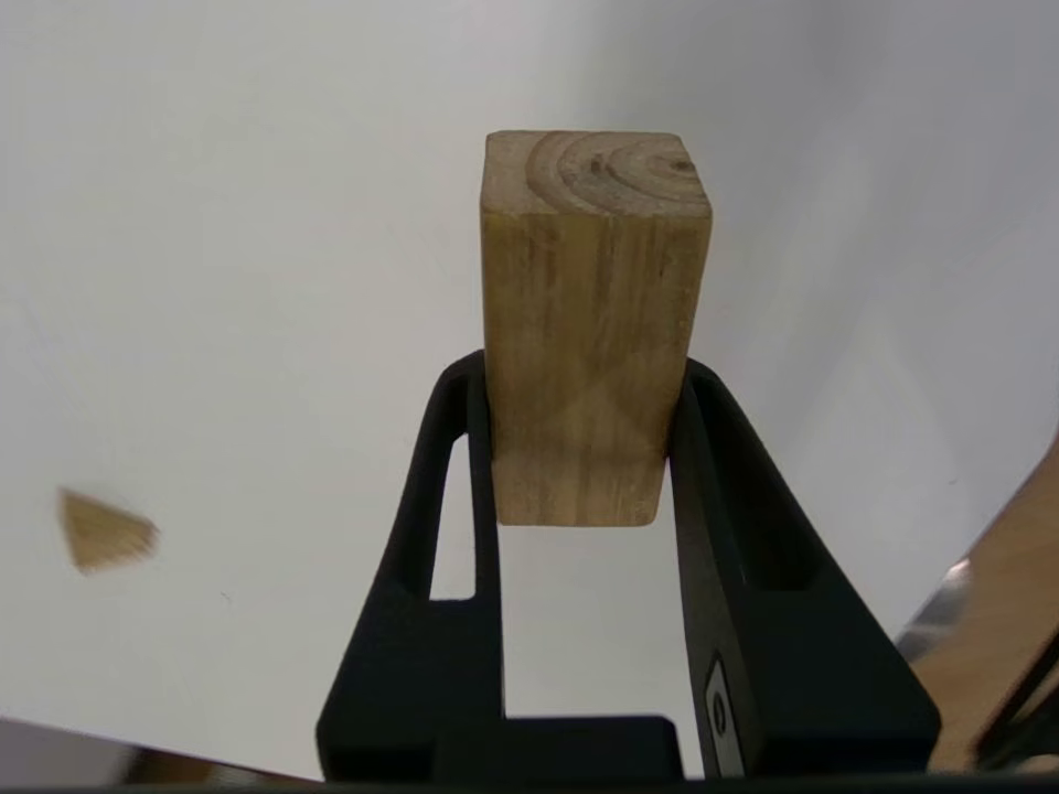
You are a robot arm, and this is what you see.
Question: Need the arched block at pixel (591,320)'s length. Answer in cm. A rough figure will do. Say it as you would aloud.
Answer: Six centimetres.

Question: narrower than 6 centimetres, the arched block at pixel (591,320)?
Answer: Yes.

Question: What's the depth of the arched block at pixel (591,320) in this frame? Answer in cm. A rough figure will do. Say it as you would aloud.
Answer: Ten centimetres.

